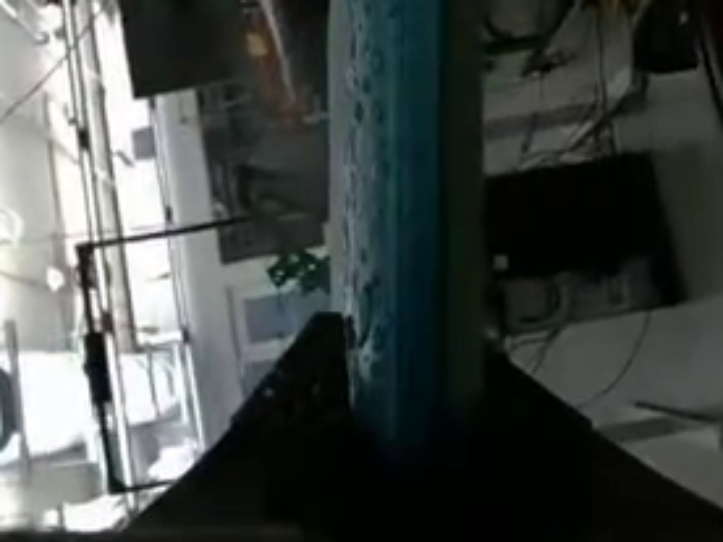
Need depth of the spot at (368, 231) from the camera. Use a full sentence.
Looking through the camera, the spot at (368, 231) is about 8 cm away.
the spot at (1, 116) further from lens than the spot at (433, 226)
yes
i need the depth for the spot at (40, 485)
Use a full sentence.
From where the picture was taken, the spot at (40, 485) is about 453 cm away.
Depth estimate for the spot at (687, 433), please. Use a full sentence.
The range from the camera to the spot at (687, 433) is 310 cm.
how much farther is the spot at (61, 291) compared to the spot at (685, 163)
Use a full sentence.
Behind the spot at (685, 163), at a greater camera distance, sits the spot at (61, 291), by 180 cm.
